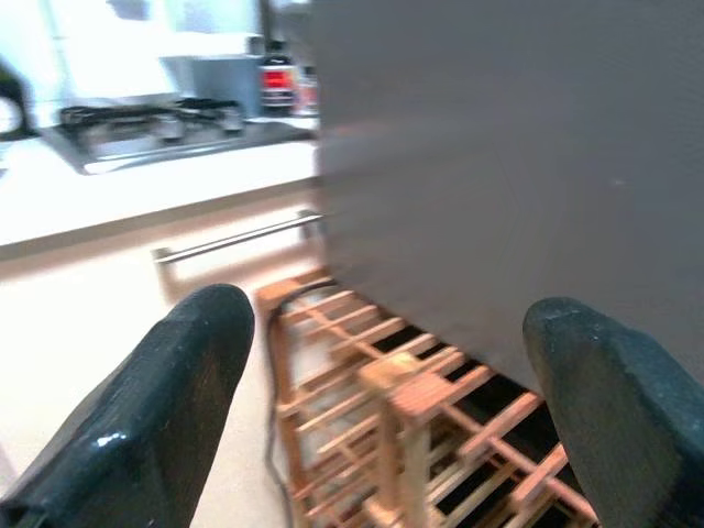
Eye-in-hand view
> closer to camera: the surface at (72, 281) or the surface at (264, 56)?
the surface at (72, 281)
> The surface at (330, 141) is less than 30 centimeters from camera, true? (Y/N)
N
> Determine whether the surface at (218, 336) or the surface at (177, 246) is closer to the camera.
the surface at (218, 336)
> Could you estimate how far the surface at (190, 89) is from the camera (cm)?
81.6 centimeters
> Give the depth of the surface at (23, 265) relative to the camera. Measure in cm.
39.2 centimeters
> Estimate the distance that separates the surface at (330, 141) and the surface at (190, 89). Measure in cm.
44.9 centimeters
